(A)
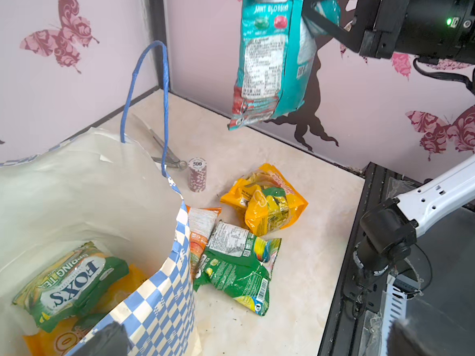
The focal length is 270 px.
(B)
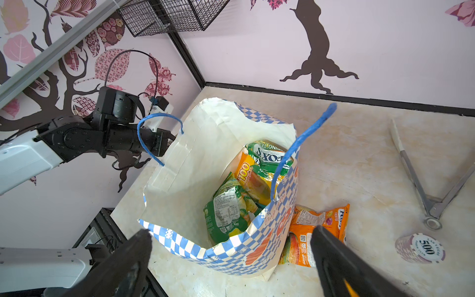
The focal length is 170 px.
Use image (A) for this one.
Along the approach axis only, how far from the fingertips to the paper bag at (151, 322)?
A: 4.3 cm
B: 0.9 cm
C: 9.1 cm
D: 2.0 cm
C
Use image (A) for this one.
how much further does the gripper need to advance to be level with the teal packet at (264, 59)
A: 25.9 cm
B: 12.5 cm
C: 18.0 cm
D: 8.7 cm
A
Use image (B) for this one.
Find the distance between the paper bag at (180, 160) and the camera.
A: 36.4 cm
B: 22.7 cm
A
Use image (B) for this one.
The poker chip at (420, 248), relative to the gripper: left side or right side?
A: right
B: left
A
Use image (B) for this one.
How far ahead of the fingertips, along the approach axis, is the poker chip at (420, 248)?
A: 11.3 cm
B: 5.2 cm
A
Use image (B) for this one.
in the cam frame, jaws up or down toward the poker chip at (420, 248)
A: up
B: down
B
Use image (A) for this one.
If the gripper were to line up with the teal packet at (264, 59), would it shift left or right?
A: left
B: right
B
